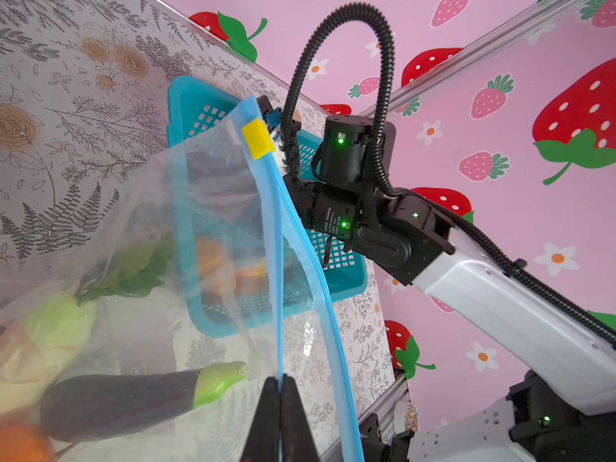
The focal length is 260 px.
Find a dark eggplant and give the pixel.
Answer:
[122, 399]

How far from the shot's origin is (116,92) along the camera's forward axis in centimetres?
31.1

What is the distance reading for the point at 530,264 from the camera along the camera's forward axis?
0.621m

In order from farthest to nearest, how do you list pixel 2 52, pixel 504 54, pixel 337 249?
pixel 504 54 → pixel 337 249 → pixel 2 52

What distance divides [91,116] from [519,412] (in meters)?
0.598

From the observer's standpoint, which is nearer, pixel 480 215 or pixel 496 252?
pixel 496 252

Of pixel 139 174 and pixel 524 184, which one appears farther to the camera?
pixel 524 184

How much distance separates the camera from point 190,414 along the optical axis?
29.5 centimetres

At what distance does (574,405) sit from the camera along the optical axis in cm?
25.8

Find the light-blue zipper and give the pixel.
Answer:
[276,247]

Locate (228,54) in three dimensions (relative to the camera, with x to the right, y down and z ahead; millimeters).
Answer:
(-155, -314, 491)

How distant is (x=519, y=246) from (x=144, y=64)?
2.616ft

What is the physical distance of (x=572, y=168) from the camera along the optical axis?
59.5cm

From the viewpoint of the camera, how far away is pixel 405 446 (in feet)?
1.471

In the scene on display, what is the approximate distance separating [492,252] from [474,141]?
1.720 ft

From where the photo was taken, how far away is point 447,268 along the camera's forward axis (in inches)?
10.35

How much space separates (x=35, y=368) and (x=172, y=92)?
10.16 inches

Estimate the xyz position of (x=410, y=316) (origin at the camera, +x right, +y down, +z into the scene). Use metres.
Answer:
(0.287, 0.230, 0.767)

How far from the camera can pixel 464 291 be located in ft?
0.878
